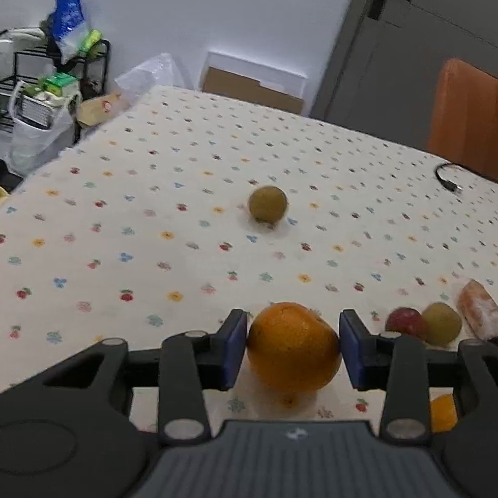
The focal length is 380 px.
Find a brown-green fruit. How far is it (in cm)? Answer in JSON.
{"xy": [267, 202], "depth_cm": 26.2}
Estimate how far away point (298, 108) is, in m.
1.606
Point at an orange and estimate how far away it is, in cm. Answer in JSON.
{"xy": [292, 347], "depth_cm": 13.1}
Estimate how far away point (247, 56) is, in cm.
153.3
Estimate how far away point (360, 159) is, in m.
0.427
